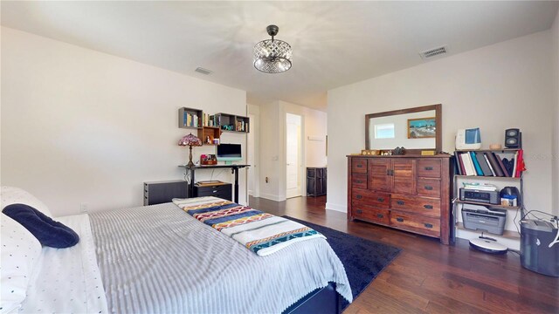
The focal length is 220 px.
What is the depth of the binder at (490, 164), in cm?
260.9
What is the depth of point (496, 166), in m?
2.584
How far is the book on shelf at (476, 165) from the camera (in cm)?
269.3
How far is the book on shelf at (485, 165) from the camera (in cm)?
265.4
